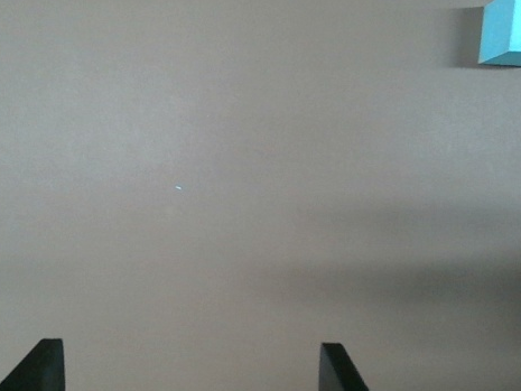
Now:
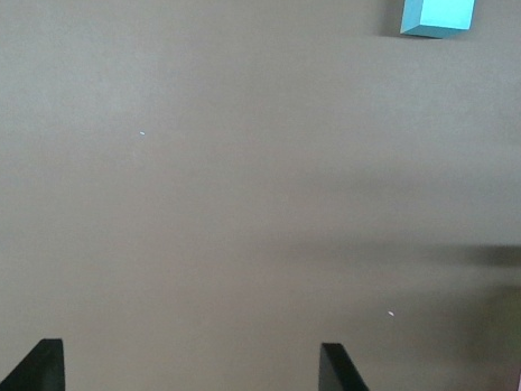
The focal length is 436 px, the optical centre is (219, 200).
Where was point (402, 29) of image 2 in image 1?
[481, 59]
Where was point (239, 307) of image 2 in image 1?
[294, 390]
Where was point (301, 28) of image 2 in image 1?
[360, 63]
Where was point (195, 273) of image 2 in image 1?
[241, 350]
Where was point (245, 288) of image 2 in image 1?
[302, 367]
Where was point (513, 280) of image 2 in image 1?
out of view
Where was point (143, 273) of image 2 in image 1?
[181, 350]
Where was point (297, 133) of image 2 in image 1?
[359, 183]
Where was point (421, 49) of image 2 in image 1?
[505, 81]
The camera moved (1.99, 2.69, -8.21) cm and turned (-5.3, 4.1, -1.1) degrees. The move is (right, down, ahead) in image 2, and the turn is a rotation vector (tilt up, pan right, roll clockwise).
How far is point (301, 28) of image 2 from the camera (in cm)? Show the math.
Same point in image 1: (360, 63)
Lens distortion: small
Corrected for the turn = (360, 63) rotated by (5.3, -4.1, 1.1) degrees = (333, 23)
Parallax in x = 333 - 301 = 32 px
Pixels from centre = 333 - 219 = 114 px
Depth = (focal length * move right - pixels from centre * move ahead) / parallax = (436 * 1.99 - 114 * (-8.21)) / 32 = (867.64 - (-935.94)) / 32 = 1803.58 / 32 = 56.4 cm
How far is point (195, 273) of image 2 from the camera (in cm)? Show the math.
Same point in image 1: (241, 350)
Lens distortion: small
Corrected for the turn = (241, 350) rotated by (5.3, -4.1, 1.1) degrees = (207, 306)
Parallax in y = 306 - 273 = 33 px
Pixels from centre = 306 - 200 = 106 px
Depth = (focal length * move down - pixels from centre * move ahead) / parallax = (436 * 2.69 - 106 * (-8.21)) / 33 = (1172.84 - (-870.26)) / 33 = 2043.1 / 33 = 61.9 cm
